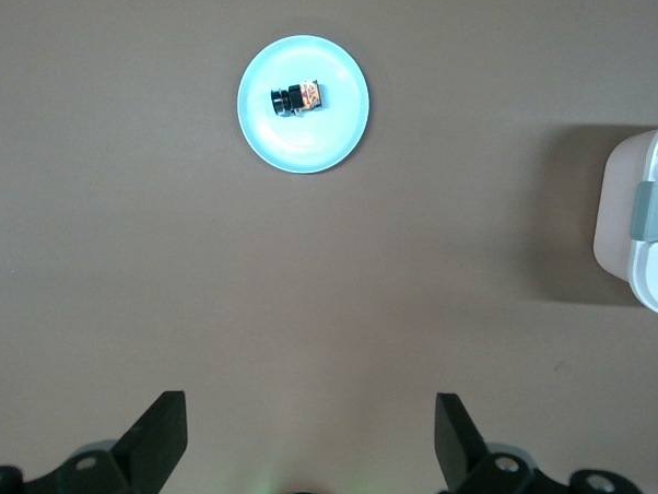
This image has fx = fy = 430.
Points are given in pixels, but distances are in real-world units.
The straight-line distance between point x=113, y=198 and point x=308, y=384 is 421 mm.
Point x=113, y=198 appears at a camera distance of 657 mm.
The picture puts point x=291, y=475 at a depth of 702 mm.
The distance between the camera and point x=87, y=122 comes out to 643 mm.
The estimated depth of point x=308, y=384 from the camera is 675 mm.
